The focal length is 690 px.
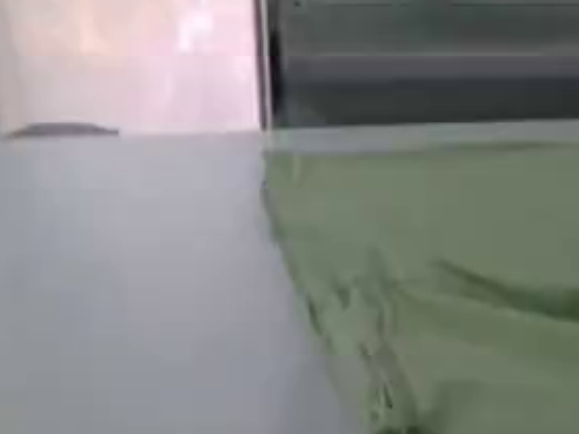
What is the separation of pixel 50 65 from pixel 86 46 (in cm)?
9.7

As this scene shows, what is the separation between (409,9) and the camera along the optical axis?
1386 mm

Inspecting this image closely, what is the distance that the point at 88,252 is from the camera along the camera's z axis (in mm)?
391

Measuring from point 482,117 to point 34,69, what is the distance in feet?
3.37

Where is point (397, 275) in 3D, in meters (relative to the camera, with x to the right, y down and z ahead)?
(0.056, 0.030, 0.350)

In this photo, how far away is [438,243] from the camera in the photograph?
1.247 feet

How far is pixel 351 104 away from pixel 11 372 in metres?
1.25

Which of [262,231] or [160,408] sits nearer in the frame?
[160,408]

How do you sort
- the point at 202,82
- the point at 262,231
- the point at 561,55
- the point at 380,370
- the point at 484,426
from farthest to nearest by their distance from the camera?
the point at 202,82, the point at 561,55, the point at 262,231, the point at 380,370, the point at 484,426

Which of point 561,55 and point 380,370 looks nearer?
point 380,370

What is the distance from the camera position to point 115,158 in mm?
525

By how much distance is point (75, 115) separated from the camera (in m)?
1.71

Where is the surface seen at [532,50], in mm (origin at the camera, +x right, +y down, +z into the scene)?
(401, -273, 1119)

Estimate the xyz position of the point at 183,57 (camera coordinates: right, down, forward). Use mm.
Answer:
(-237, -362, 1645)

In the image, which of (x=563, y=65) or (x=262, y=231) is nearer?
(x=262, y=231)

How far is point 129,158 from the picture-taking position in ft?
1.72

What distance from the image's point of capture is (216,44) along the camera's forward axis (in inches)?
64.12

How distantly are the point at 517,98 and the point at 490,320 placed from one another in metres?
1.28

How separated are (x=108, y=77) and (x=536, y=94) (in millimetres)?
974

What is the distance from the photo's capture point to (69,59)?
1660 millimetres

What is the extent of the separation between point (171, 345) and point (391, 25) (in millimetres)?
1067

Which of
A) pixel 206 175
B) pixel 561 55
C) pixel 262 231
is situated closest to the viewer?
pixel 262 231

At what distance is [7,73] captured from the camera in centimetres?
167.7
